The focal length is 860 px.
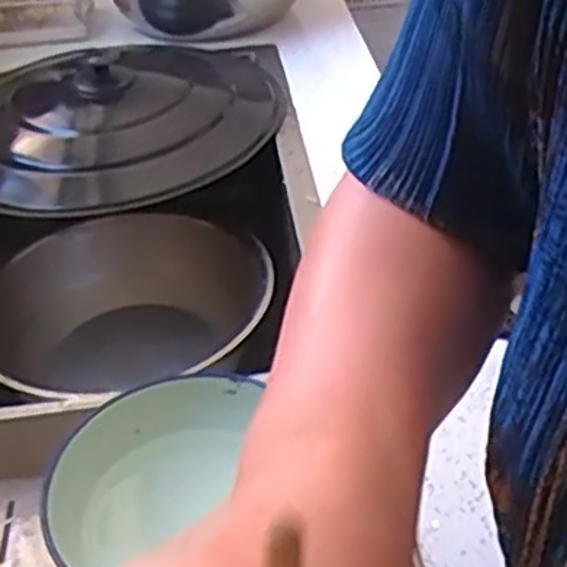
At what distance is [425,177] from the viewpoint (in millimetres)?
328

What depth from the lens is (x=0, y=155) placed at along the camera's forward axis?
0.914 m

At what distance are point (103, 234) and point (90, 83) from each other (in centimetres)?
16.5

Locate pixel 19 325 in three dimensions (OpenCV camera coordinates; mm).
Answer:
(-275, 44, 891)

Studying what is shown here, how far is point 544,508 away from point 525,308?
2.60 inches

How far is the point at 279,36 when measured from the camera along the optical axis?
109.9 cm

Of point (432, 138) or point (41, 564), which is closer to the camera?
point (432, 138)

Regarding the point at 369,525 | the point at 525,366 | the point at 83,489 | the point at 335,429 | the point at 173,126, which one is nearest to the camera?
the point at 369,525

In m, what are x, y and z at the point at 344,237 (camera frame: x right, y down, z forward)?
(0.025, -0.019, 0.351)

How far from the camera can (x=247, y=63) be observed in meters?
1.065

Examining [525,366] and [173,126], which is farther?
[173,126]

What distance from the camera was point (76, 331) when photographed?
91.3 cm

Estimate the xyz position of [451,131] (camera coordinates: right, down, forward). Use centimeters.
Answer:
(6.0, -5.5, 30.9)

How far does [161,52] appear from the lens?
1042mm

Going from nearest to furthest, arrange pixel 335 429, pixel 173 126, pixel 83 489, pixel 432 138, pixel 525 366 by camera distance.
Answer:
1. pixel 335 429
2. pixel 525 366
3. pixel 432 138
4. pixel 83 489
5. pixel 173 126

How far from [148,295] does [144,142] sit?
7.03 inches

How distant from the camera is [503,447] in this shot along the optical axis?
0.997 feet

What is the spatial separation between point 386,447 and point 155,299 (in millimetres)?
698

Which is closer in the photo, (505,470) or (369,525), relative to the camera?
(369,525)

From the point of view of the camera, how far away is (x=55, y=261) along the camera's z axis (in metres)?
0.927

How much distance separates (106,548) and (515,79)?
1.227ft

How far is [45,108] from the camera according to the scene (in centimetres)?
94.9

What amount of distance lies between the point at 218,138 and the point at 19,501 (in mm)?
418
